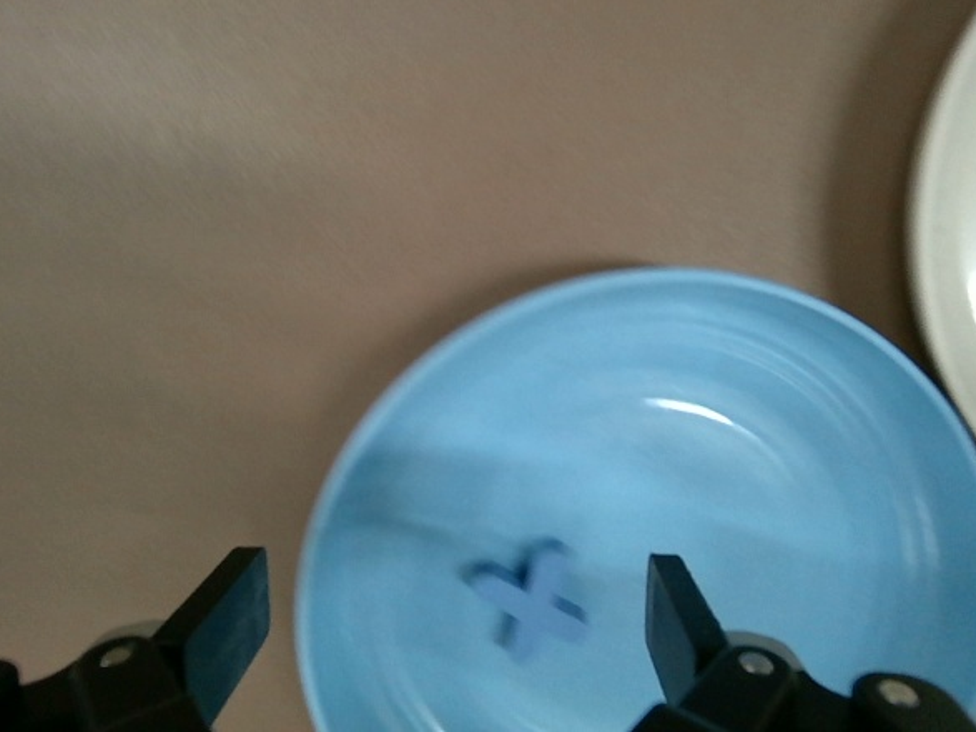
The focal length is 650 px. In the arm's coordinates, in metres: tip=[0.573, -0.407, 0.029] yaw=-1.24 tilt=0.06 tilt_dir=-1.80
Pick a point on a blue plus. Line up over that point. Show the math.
Blue plus: at (529, 599)
Spot straight below the gripper: (460, 535)
Offset right in the picture: about 0.020 m
Offset up in the picture: about -0.021 m
Picture right, in the arm's axes = (cos(yaw), sin(yaw)) = (cos(-1.24), sin(-1.24)) = (0.325, -0.946)
Picture up, in the arm's axes = (-sin(yaw), cos(yaw)) = (0.946, 0.325)
Move = offset right * picture right + offset up * picture up = 0.020 * (0.325, -0.946) + (-0.021) * (0.946, 0.325) = (-0.013, -0.026) m
New position = tip + move = (0.573, -0.407) + (-0.013, -0.026) = (0.560, -0.433) m
Length of the move = sqrt((-0.013)^2 + (-0.026)^2) = 0.029 m
Lined up before the move (within 0.02 m)? 0.029 >= 0.02, so no
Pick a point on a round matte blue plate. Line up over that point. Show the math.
Round matte blue plate: at (705, 416)
Spot straight below the gripper: (460, 535)
Offset right in the picture: about 0.073 m
Offset up in the picture: about 0.035 m
Picture right, in the arm's axes = (cos(yaw), sin(yaw)) = (cos(-1.24), sin(-1.24)) = (0.325, -0.946)
Picture up, in the arm's axes = (-sin(yaw), cos(yaw)) = (0.946, 0.325)
Move = offset right * picture right + offset up * picture up = 0.073 * (0.325, -0.946) + 0.035 * (0.946, 0.325) = (0.057, -0.058) m
New position = tip + move = (0.573, -0.407) + (0.057, -0.058) = (0.630, -0.465) m
Length of the move = sqrt(0.057^2 + (-0.058)^2) = 0.081 m
Lined up before the move (within 0.02 m)? 0.081 >= 0.02, so no
